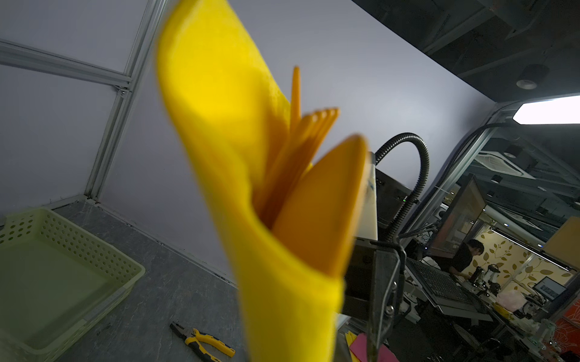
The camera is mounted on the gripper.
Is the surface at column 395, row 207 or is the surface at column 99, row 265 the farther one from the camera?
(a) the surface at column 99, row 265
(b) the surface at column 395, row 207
(a) the surface at column 99, row 265
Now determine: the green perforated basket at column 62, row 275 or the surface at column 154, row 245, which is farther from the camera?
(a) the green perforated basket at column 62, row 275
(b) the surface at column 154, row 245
(b) the surface at column 154, row 245
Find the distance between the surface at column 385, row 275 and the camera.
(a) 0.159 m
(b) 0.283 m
(a) 0.159 m
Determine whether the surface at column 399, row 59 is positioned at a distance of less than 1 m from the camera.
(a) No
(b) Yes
(b) Yes
